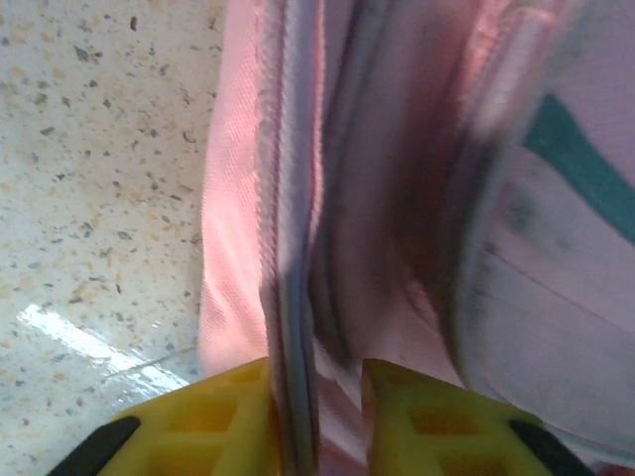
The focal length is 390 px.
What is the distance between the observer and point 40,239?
108 millimetres

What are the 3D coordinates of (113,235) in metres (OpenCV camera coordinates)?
(-0.061, -0.001, 0.116)

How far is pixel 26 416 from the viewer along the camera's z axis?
12.0 centimetres

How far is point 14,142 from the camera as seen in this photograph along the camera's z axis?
3.92 inches

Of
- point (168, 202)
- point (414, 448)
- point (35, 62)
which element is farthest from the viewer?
point (168, 202)

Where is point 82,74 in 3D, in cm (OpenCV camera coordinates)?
(-6.2, -4.3, 10.2)

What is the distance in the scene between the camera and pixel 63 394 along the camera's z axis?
0.403 feet

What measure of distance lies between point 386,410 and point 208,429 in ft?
0.108

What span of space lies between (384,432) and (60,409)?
11.3 centimetres

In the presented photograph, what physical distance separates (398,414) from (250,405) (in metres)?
0.026

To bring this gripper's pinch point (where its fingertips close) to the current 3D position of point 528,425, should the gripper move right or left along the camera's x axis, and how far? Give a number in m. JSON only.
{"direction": "right", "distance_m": 0.033}

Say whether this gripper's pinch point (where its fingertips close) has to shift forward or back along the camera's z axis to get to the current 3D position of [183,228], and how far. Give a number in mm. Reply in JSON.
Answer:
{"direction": "forward", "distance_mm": 31}

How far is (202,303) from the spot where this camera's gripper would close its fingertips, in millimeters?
56

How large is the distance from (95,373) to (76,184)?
6.2cm

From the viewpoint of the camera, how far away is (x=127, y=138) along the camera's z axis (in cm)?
11.0

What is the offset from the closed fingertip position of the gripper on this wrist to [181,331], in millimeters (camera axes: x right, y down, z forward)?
(-49, -2, 41)

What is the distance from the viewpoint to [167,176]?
118mm

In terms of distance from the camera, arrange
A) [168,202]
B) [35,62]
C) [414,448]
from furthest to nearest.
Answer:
[168,202]
[35,62]
[414,448]

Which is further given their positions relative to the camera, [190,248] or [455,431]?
[190,248]

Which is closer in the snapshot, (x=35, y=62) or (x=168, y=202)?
(x=35, y=62)

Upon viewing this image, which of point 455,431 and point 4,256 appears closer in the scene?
point 455,431

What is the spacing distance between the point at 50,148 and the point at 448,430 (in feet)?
0.386

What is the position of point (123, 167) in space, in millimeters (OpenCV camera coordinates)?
(-57, -21, 112)

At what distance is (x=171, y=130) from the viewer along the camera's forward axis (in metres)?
0.114

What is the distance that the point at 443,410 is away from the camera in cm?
7.0

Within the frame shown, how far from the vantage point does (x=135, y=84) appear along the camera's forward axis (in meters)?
0.107
